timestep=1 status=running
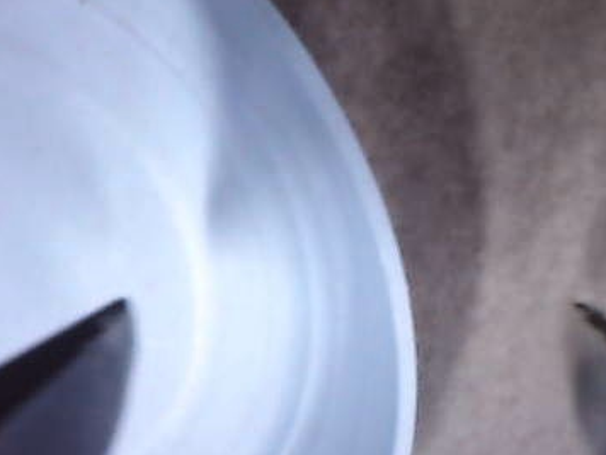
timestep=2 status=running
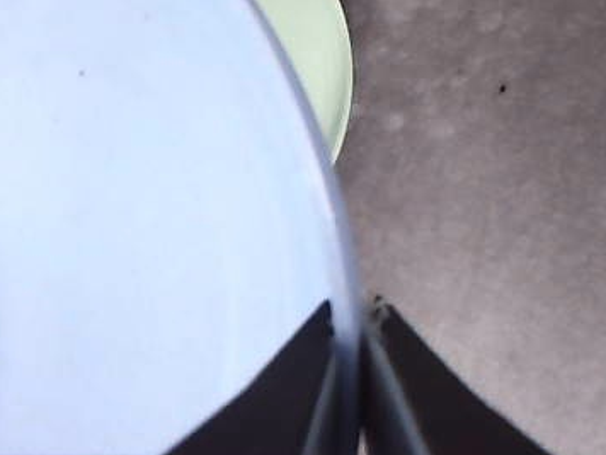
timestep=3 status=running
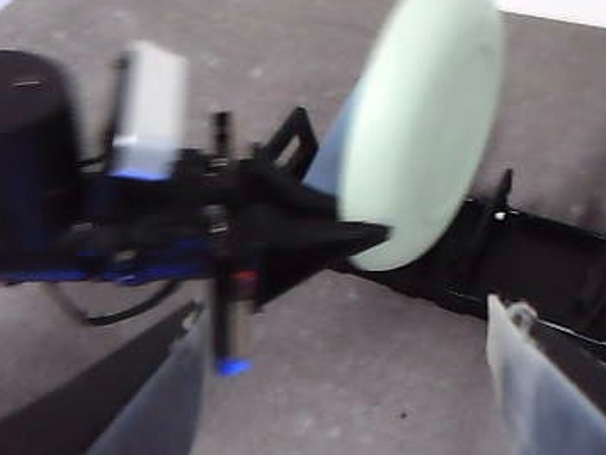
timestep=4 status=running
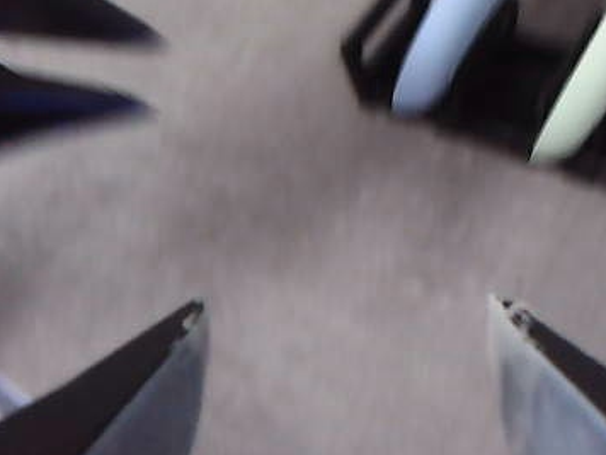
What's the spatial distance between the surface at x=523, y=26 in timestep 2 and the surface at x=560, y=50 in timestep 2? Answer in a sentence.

The distance is about 22 millimeters.

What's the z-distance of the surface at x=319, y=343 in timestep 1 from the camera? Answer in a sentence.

It's 165 millimeters away.

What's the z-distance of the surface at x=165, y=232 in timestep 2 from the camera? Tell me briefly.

Maybe 184 millimeters.

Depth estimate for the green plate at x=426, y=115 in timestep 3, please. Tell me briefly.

Approximately 433 millimeters.

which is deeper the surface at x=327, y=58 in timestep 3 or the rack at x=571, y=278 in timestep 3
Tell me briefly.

The surface at x=327, y=58 in timestep 3, by depth.

